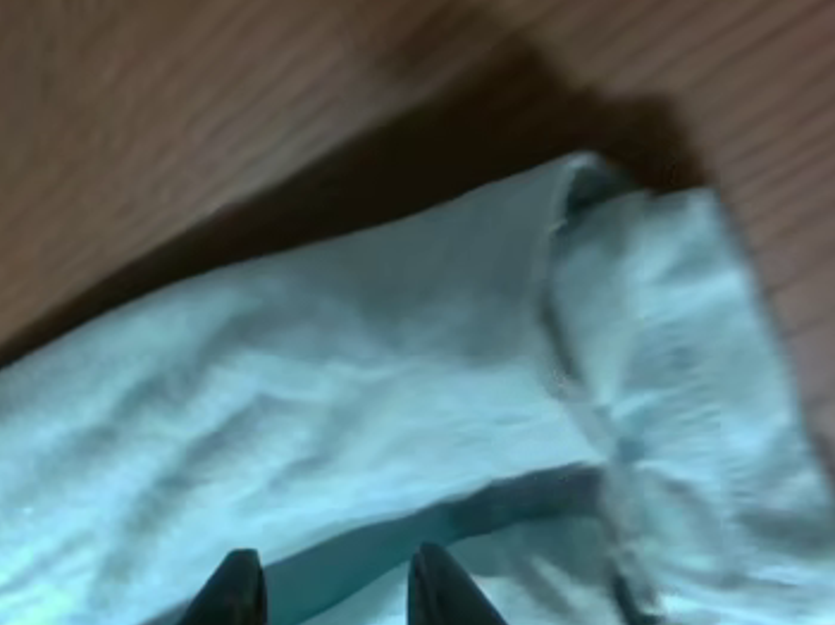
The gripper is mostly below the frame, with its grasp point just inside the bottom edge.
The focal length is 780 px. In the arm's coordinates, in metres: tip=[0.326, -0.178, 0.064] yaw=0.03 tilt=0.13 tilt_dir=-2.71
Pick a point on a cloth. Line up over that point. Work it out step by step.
Cloth: at (485, 378)
Where the gripper would land: (371, 361)
Error right in the image ≈ 0.021 m
Error up in the image ≈ 0.001 m
Image right, in the arm's axes = (cos(yaw), sin(yaw)) = (cos(0.03), sin(0.03)) = (1.000, 0.030)
Image up, in the arm's axes = (-sin(yaw), cos(yaw)) = (-0.030, 1.000)
Move = error right × image right + error up × image up = 0.021 × (1.000, 0.030) + 0.001 × (-0.030, 1.000) = (0.021, 0.002) m
Goal = tip + move = (0.326, -0.178) + (0.021, 0.002) = (0.347, -0.176) m
Length of the move = √(0.021² + 0.002²) = 0.021 m
Already lined up (within 0.02 m)? 0.021 ≥ 0.02, so no
